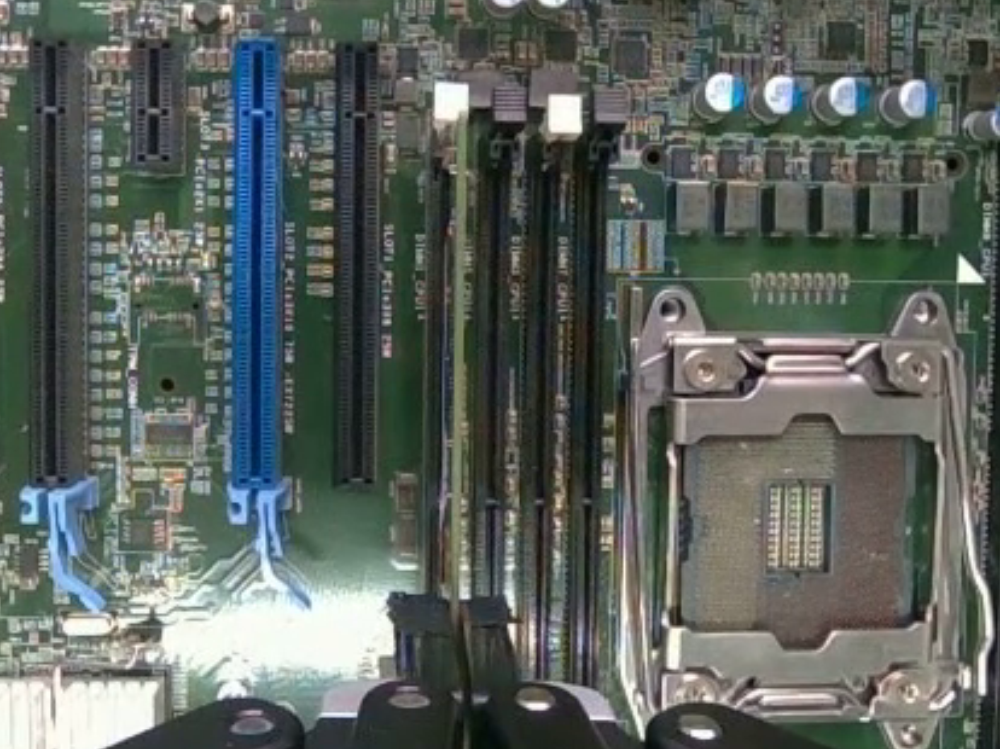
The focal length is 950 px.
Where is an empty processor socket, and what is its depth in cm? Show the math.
Pixel: (800, 491)
Endpoints: (800, 713), (812, 329)
Size in pixels = sqrt((812 - 800)^2 + (713 - 329)^2) = 384 px
True size: about 8.4 cm
Depth = focal length * true size / size in pixels = 950 * 8.4 / 384 = 20.8 cm
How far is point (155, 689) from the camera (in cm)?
19.8
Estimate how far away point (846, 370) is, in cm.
20.2
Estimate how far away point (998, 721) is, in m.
0.209
